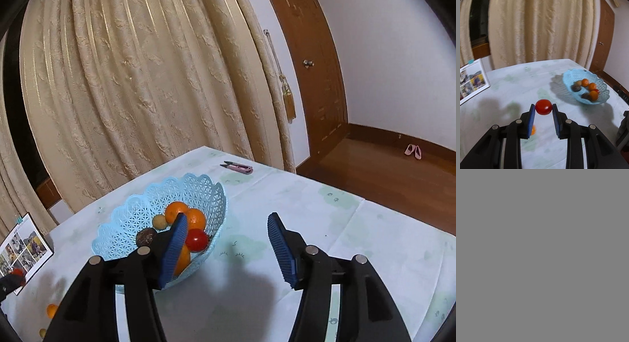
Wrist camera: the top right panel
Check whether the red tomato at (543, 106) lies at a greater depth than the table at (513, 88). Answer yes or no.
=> No.
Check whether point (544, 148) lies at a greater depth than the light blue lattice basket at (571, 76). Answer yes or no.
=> No.
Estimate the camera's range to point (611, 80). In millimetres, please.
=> 1776 mm.
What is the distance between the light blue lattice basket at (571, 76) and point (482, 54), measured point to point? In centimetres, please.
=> 70.3 cm.
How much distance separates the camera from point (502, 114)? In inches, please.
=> 8.5 in.
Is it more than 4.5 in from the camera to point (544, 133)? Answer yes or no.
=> Yes.
